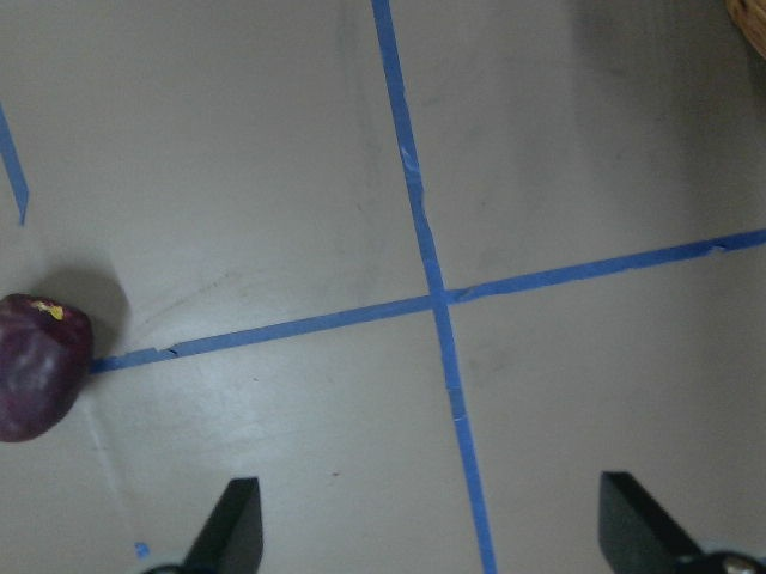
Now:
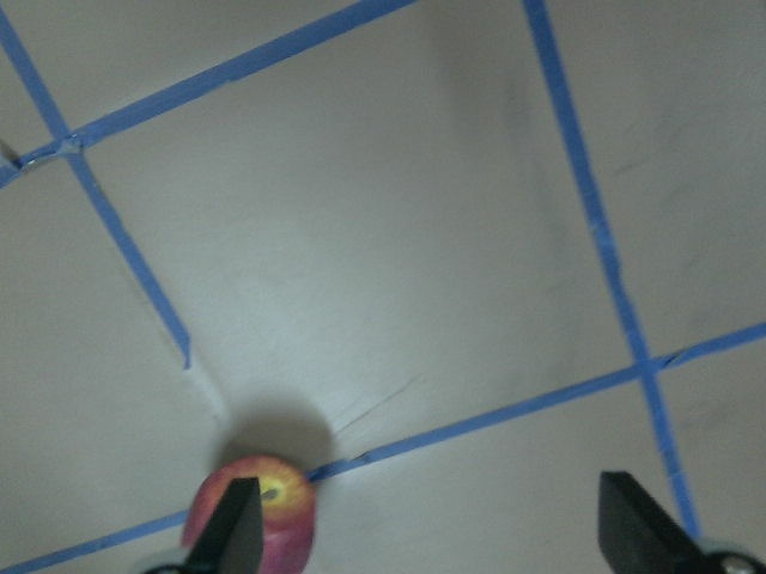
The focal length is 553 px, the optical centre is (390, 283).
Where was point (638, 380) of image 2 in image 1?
[431, 311]
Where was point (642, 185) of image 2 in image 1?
[446, 122]
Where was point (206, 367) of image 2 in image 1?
[32, 225]
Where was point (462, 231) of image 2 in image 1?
[287, 134]
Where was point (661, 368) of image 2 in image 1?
[453, 302]
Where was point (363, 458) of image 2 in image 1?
[168, 350]
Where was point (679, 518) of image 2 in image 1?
[461, 468]
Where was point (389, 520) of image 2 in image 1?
[185, 423]
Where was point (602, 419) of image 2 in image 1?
[397, 345]
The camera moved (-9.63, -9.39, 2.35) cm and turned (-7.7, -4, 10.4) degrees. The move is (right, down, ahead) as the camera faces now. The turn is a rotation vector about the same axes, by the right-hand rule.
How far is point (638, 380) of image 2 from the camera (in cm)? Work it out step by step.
Same point in image 1: (431, 311)
Lens distortion: small
Corrected for the turn = (431, 311) rotated by (7.7, 4, -10.4) degrees = (468, 225)
Parallax in x = 468 − 638 = -170 px
Pixels from centre = 468 − 390 = 78 px
Depth = (focal length × move right − pixels from centre × move ahead) / parallax = (553 × (-9.63) − 78 × 2.35) / (-170) = (-5325.39 − 183.3) / (-170) = -5508.69 / (-170) = 32.4 cm
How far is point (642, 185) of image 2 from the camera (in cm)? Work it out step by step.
Same point in image 1: (446, 122)
Lens distortion: small
Corrected for the turn = (446, 122) rotated by (7.7, 4, -10.4) degrees = (450, 25)
Parallax in x = 450 − 642 = -192 px
Pixels from centre = 450 − 390 = 60 px
Depth = (focal length × move right − pixels from centre × move ahead) / parallax = (553 × (-9.63) − 60 × 2.35) / (-192) = (-5325.39 − 141) / (-192) = -5466.39 / (-192) = 28.5 cm
